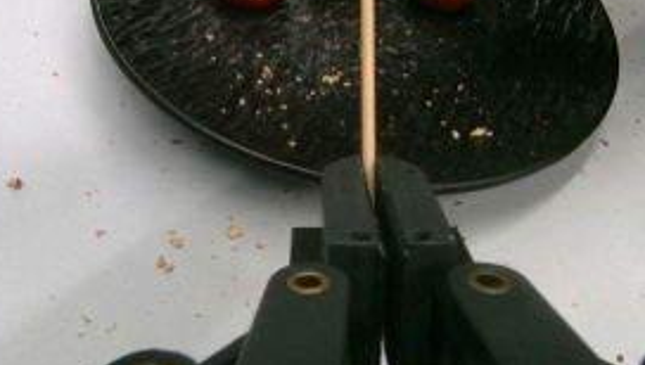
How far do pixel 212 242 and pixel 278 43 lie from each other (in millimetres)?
83

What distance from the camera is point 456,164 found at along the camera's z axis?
0.161 metres

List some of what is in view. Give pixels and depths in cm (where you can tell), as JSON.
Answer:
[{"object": "round black plate", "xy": [511, 88], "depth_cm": 19.5}, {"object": "thin wooden skewer", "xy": [366, 29]}]

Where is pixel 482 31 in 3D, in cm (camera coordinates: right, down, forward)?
(6.8, -6.5, 21.9)

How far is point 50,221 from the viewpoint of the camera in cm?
15.0

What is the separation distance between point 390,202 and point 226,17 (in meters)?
0.138

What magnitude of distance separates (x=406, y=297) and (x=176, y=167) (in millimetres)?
112

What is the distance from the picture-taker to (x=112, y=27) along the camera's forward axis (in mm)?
167

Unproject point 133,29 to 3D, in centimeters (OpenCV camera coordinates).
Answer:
(-6.4, -5.2, 17.1)

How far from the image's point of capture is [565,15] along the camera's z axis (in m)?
0.220

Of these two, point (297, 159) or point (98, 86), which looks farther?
point (98, 86)

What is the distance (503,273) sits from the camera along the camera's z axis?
72 millimetres

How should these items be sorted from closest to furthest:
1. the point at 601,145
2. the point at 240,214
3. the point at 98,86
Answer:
the point at 240,214 < the point at 98,86 < the point at 601,145

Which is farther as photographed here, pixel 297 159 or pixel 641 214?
pixel 641 214

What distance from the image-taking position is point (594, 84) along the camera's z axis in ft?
0.633

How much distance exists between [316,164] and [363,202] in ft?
0.205

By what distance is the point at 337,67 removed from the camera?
0.633 ft

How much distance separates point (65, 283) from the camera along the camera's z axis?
0.141 metres
